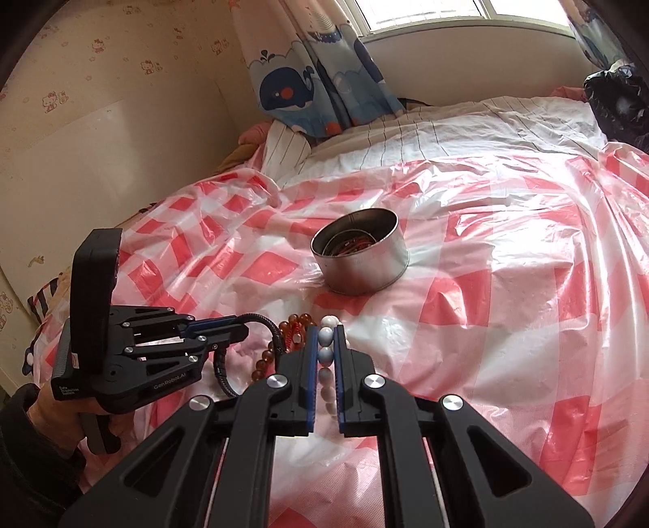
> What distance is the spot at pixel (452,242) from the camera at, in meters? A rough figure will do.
roughly 0.24 meters
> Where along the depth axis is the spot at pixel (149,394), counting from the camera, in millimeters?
roughly 116 millimeters
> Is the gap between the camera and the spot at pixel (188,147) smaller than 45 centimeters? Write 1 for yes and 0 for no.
0
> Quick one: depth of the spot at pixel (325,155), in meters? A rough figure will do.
roughly 0.80 meters
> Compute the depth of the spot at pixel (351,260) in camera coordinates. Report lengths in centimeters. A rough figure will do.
roughly 23 centimeters
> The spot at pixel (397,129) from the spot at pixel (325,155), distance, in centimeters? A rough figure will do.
roughly 26 centimeters
